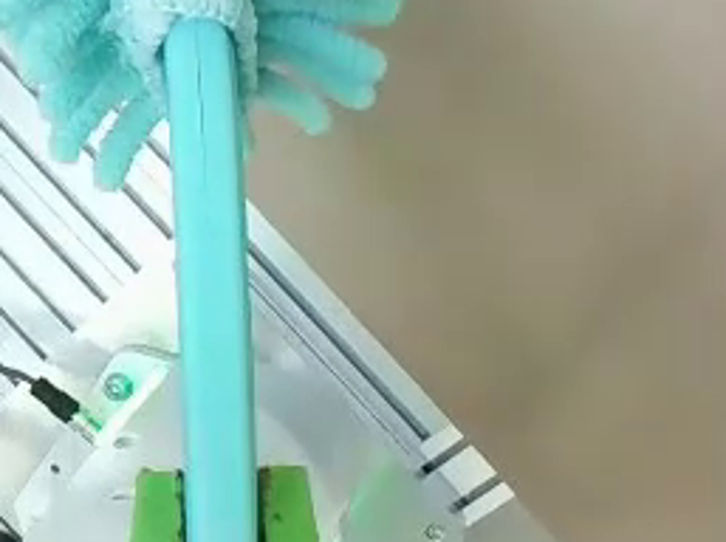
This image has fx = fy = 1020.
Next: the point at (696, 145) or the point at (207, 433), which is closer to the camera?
The point at (207, 433)

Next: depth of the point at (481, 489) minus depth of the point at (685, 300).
19.7 centimeters

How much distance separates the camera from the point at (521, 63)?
35.8 centimeters

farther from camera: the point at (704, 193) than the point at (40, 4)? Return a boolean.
True

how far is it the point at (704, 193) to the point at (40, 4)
28.5 centimeters

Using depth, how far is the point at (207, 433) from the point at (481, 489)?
47.2 centimeters

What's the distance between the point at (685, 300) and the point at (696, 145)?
5.9 centimeters

